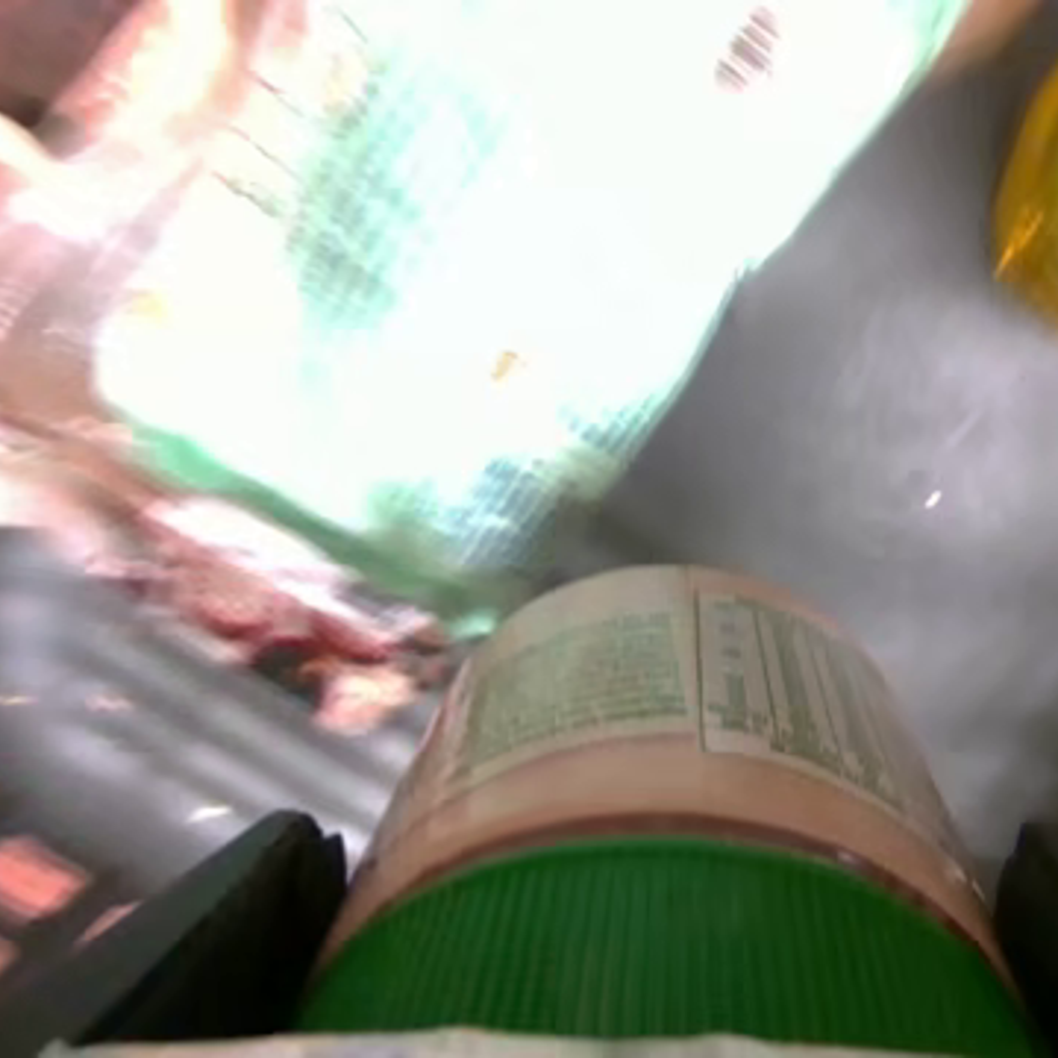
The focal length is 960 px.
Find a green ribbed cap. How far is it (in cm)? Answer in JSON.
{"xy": [645, 936], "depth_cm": 6.7}
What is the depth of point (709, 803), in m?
0.08
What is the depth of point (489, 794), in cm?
8.3
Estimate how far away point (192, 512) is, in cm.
15.9
